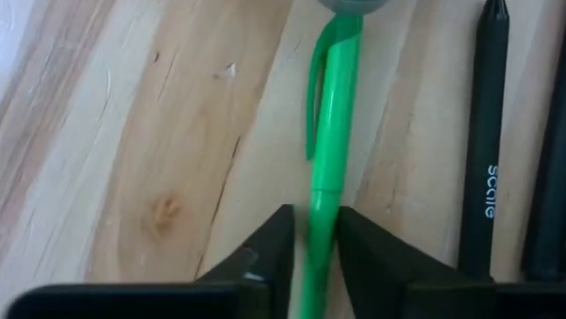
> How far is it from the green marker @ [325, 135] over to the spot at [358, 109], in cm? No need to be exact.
About 2 centimeters apart.
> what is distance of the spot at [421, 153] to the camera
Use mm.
Close to 111 millimeters.
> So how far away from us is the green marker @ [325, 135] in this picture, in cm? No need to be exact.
About 10 centimeters.
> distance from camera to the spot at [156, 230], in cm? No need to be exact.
Estimated at 11 centimeters.
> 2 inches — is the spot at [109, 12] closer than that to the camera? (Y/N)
N.
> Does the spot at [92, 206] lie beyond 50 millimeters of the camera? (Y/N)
Y.
